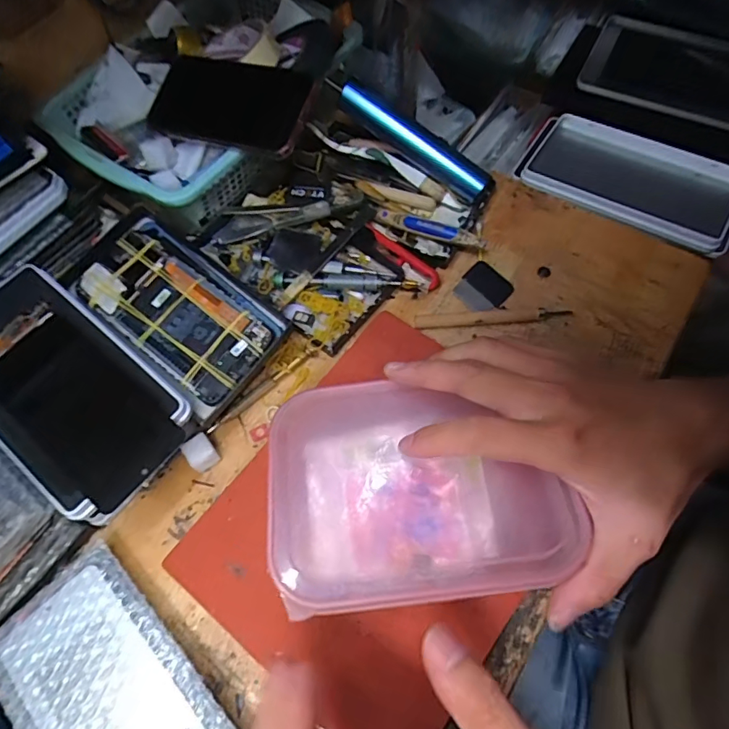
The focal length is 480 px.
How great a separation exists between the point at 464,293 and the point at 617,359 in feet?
0.420

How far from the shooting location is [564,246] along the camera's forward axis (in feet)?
1.353

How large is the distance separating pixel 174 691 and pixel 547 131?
55.0 cm

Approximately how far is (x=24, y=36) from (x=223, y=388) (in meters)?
0.336

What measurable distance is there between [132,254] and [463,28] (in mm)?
492

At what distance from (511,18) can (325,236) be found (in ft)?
1.308

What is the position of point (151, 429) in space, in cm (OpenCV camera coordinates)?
(-14.0, 4.3, 31.6)

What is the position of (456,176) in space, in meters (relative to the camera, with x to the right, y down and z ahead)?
(0.079, -0.161, 0.415)

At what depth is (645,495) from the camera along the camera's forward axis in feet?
0.798

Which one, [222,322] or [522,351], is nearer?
[522,351]

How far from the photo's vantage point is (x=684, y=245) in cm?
39.7

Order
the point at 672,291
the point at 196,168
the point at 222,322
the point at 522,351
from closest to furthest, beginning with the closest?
1. the point at 522,351
2. the point at 222,322
3. the point at 672,291
4. the point at 196,168

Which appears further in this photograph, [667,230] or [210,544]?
[667,230]

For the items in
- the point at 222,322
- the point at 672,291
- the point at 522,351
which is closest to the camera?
the point at 522,351

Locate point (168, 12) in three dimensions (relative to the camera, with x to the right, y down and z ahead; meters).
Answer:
(-0.182, -0.327, 0.448)

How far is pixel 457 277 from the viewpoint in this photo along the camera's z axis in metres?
0.409

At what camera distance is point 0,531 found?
0.268 metres

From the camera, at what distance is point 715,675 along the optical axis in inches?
11.61

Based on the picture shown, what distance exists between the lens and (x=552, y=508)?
0.277 metres

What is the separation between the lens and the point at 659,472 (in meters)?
0.245

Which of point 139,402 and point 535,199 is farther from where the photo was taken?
point 535,199

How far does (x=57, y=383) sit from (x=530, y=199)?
0.431 metres

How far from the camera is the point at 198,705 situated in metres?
0.278
